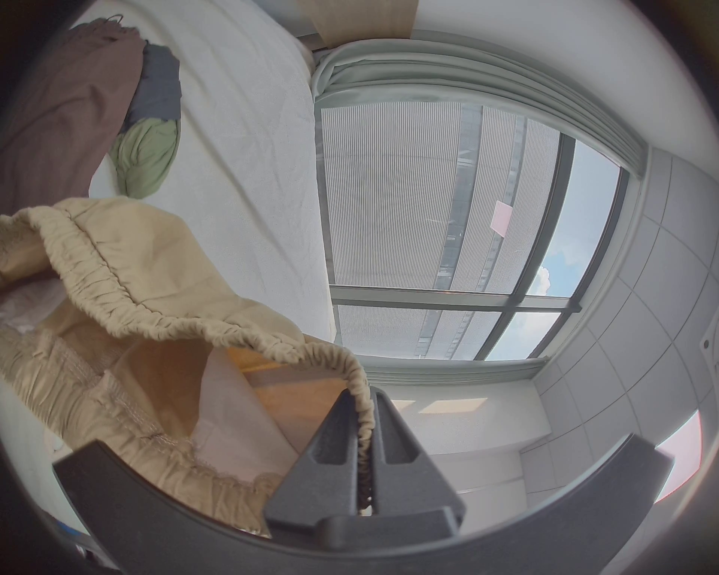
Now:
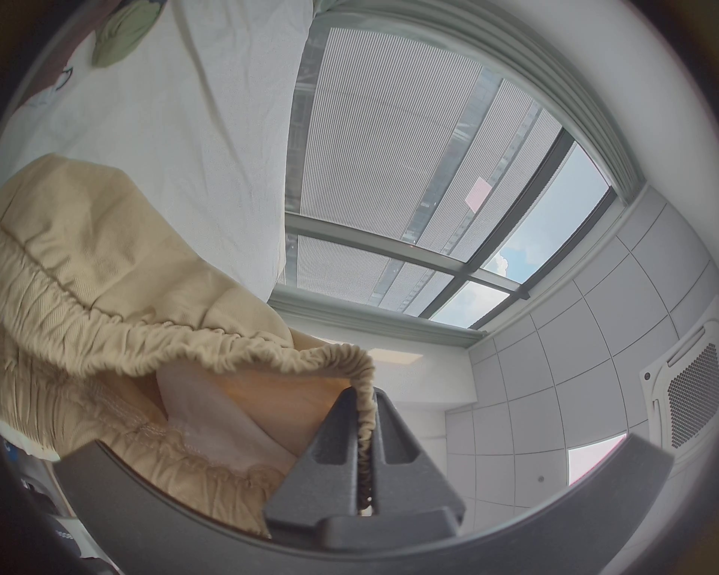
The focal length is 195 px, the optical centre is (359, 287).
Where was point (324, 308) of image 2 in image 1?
[379, 369]
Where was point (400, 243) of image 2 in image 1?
[438, 292]
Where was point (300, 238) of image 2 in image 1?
[346, 307]
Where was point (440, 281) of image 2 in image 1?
[488, 320]
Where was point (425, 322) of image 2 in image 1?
[482, 364]
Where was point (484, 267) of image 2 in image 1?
[530, 293]
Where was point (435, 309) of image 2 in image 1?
[489, 348]
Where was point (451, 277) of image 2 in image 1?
[498, 314]
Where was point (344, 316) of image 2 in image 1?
[400, 373]
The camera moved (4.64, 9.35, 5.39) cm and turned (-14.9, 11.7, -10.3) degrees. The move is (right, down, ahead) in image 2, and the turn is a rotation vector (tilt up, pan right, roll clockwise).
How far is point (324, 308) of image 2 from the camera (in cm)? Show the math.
Same point in image 1: (379, 369)
Lens distortion: small
Corrected for the turn = (379, 369) rotated by (14.9, -11.7, 10.3) degrees = (329, 313)
Disparity in x = 329 - 324 = 5 px, too small to triangulate
Depth by eye ~ 195.5 cm
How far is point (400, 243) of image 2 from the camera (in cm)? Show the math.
Same point in image 1: (438, 292)
Lens distortion: small
Corrected for the turn = (438, 292) rotated by (14.9, -11.7, 10.3) degrees = (398, 252)
Disparity in y = 252 - 243 = 9 px, too small to triangulate
Depth by eye ~ 156.1 cm
